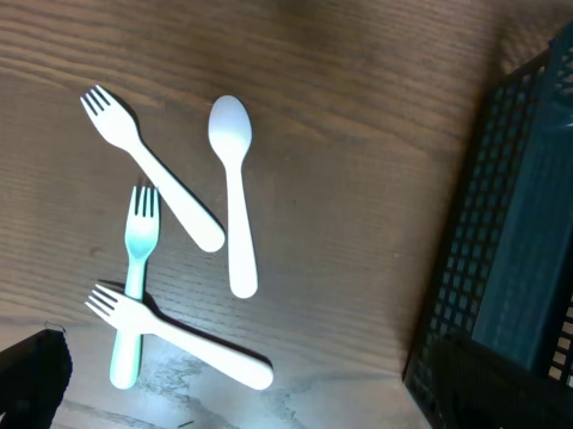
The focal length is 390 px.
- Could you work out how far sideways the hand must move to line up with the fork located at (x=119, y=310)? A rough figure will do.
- For the fork located at (x=119, y=310): 97 mm left.
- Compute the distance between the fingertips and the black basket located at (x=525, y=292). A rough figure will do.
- My estimate: 325 mm.
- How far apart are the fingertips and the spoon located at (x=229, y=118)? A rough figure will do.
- I'd put it at 237 mm.
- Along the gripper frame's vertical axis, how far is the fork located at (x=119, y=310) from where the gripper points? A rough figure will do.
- The up/down offset of the fork located at (x=119, y=310) from the tool axis, in the end effector's frame, is 128 mm down.
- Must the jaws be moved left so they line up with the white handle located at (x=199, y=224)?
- yes
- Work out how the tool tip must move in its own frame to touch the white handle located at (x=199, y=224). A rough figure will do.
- You'd move 35 mm left, 69 mm down and 201 mm forward.
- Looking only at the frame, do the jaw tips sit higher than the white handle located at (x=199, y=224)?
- No.
